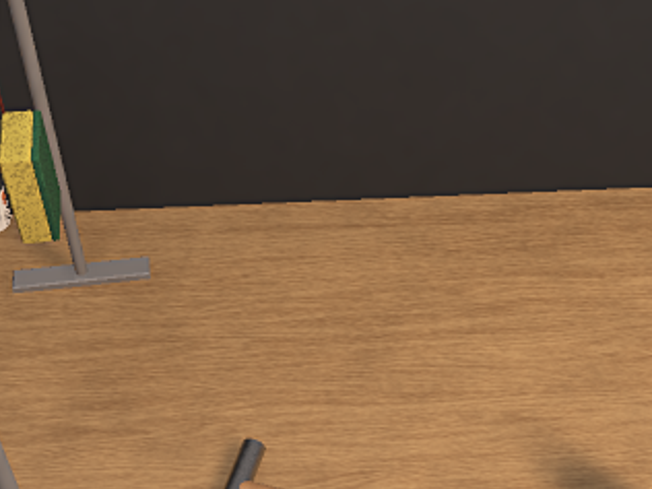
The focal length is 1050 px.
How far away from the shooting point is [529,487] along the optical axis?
1.090 meters

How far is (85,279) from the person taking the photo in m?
1.274

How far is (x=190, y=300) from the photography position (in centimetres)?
126.7

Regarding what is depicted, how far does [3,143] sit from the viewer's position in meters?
0.853

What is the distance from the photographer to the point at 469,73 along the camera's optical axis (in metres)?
1.250

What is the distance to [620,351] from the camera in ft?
3.990

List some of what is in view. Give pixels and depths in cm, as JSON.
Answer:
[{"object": "sponge", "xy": [29, 176], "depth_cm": 85.3}]

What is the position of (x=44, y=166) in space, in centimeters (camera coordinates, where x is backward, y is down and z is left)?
(-86.8, -6.3, 22.8)

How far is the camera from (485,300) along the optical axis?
1270mm

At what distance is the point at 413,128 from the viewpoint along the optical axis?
4.290 feet
